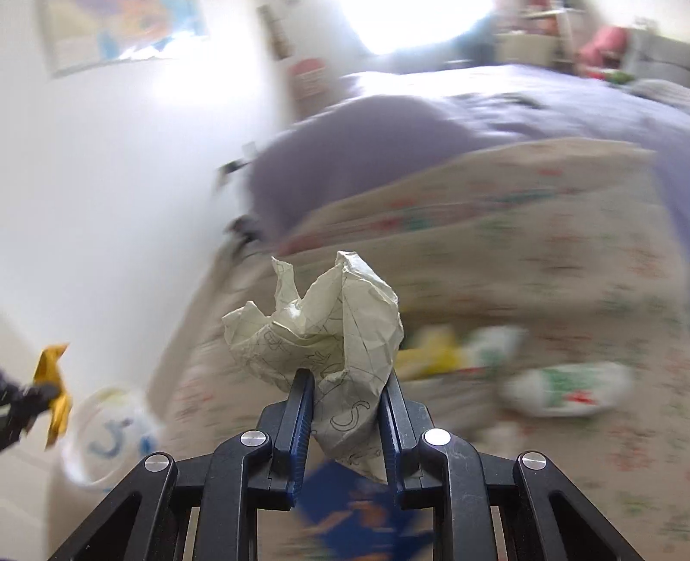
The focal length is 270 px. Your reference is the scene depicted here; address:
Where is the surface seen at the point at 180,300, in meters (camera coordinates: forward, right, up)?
(0.813, -0.524, -0.054)

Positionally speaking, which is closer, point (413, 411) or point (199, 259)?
point (413, 411)

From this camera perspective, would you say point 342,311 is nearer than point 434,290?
Yes

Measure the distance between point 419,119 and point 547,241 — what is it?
0.165 metres

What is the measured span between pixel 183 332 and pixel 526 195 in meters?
0.920

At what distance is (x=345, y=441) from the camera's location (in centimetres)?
9.1

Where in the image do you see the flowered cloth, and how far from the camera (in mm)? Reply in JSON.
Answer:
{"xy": [561, 268], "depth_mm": 223}

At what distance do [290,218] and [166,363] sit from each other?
0.685 meters

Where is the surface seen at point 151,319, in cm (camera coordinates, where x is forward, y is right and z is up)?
(68.4, -55.0, -10.2)

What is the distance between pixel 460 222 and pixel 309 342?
19.4 centimetres

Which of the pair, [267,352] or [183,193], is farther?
[183,193]

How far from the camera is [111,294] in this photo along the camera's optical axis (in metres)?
0.559

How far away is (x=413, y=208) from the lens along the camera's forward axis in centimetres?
25.2

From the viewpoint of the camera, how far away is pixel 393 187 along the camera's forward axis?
0.249m

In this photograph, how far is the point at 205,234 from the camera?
0.983 m

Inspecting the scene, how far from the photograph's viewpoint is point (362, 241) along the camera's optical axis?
0.265 m

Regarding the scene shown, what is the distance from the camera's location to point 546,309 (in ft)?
0.757

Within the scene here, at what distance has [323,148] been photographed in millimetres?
258
